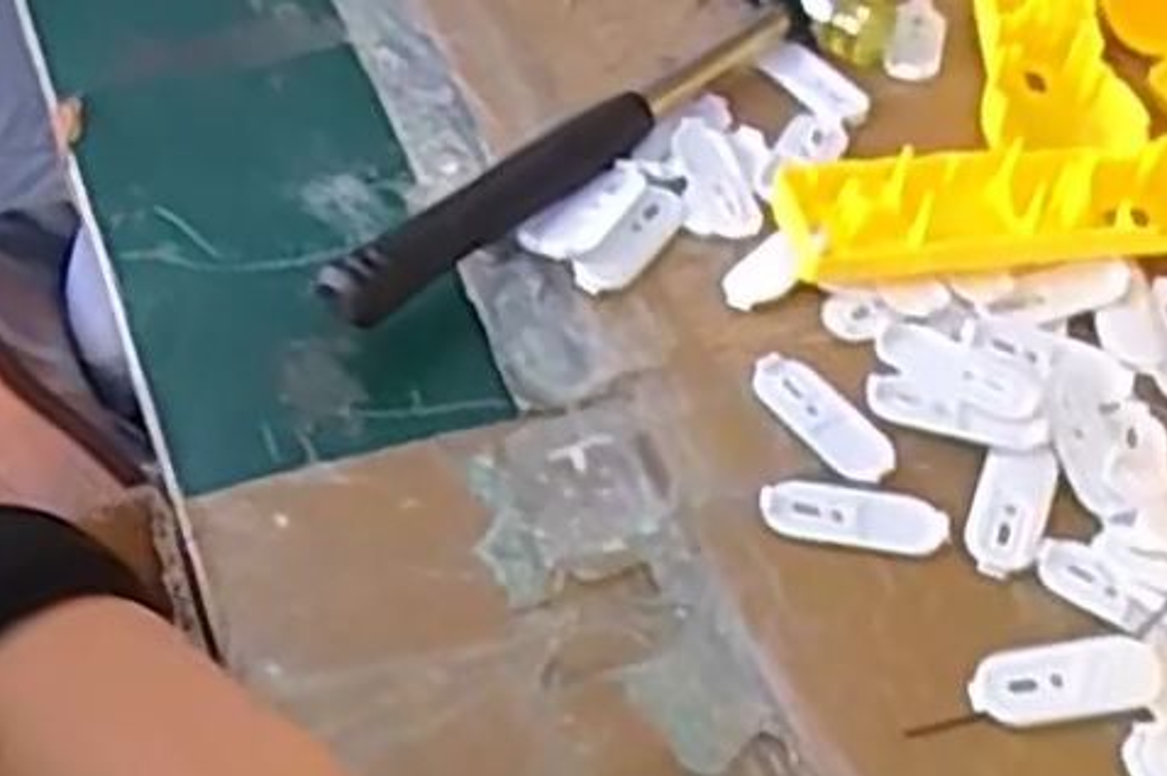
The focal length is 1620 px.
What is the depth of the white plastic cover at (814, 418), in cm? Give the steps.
Edges: (757, 359), (887, 478)
True span ≈ 5.1 cm
Span in the image = sqrt((887 - 757)^2 + (478 - 359)^2) = 176 px
Distance from the camera = focal length * true span / span in the image = 1620 * 5.1 / 176 = 46.9 cm
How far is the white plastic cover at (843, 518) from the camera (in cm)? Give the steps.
Edges: (758, 503), (950, 532)
True span ≈ 5.4 cm
Span in the image = sqrt((950 - 758)^2 + (532 - 503)^2) = 194 px
Distance from the camera = focal length * true span / span in the image = 1620 * 5.4 / 194 = 45.1 cm
